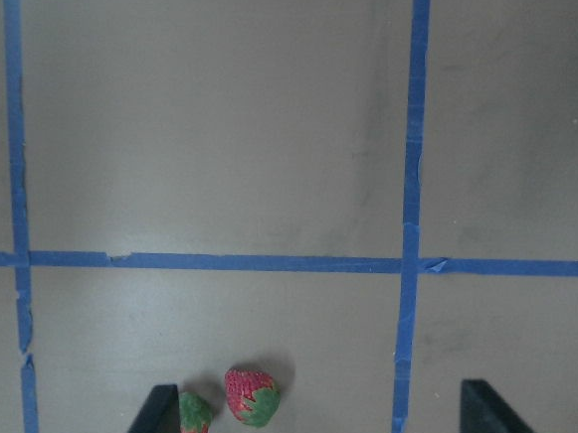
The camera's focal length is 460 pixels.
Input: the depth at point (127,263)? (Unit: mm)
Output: 289
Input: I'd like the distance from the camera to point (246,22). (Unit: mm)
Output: 271
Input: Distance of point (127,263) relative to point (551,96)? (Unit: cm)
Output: 27.5
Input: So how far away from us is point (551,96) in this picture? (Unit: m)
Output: 0.274
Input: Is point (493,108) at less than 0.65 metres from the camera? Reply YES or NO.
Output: YES
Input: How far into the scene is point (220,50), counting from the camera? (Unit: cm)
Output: 27.3
